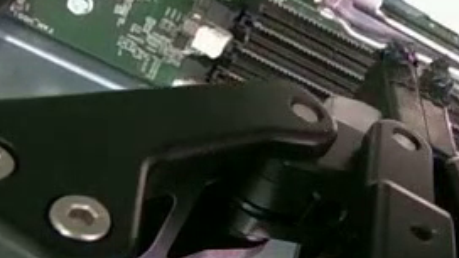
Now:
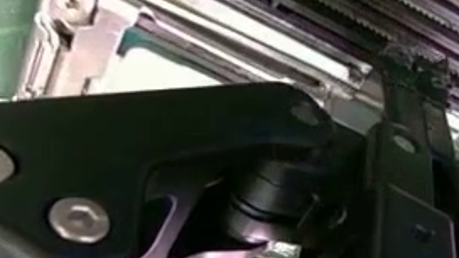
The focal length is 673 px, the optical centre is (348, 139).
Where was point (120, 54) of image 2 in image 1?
out of view
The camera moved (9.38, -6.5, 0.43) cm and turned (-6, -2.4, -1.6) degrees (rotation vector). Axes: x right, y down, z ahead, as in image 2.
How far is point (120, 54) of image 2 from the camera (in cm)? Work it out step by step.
Same point in image 1: out of view, so can't triangulate
Depth ≈ 16.1 cm
